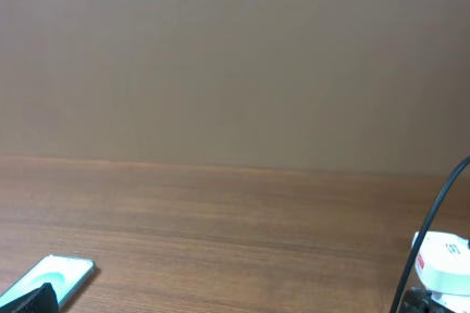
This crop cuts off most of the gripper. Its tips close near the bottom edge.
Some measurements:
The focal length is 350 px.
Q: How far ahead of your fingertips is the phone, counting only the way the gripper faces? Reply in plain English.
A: 9.3 in along the approach axis.
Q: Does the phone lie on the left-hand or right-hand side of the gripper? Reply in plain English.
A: It's left for the phone.
